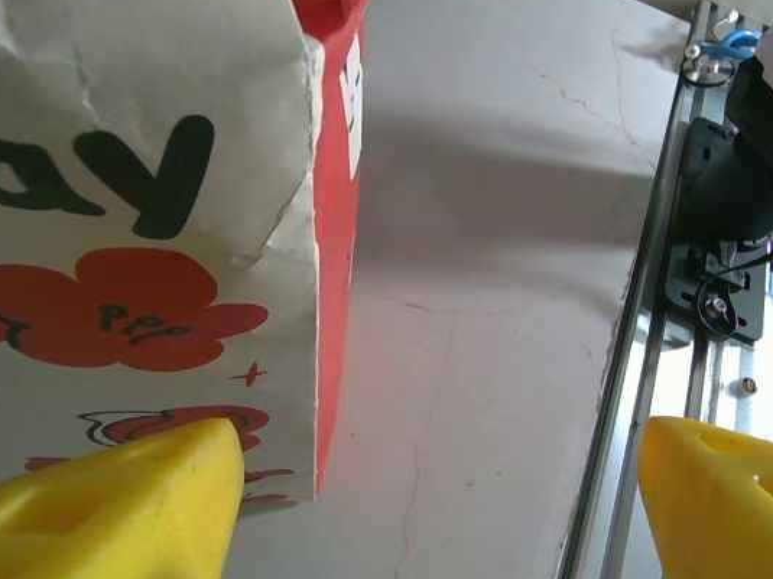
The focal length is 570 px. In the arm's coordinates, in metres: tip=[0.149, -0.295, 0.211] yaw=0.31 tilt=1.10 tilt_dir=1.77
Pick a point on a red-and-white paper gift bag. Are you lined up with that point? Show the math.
Red-and-white paper gift bag: at (163, 110)
Going straight down, the gripper lands at: (349, 576)
Offset right in the picture ~ -0.043 m
Offset up in the picture ~ 0.026 m
Picture right, in the arm's axes = (cos(yaw), sin(yaw)) = (cos(0.31), sin(0.31)) = (0.952, 0.305)
Picture up, in the arm's axes = (-sin(yaw), cos(yaw)) = (-0.305, 0.952)
Move = offset right * picture right + offset up * picture up = -0.043 * (0.952, 0.305) + 0.026 * (-0.305, 0.952) = (-0.049, 0.012) m
Goal = tip + move = (0.149, -0.295) + (-0.049, 0.012) = (0.100, -0.283) m
Distance to move = sqrt((-0.049)**2 + 0.012**2) = 0.050 m
Lined up (within 0.02 m)? 0.050 >= 0.02, so no
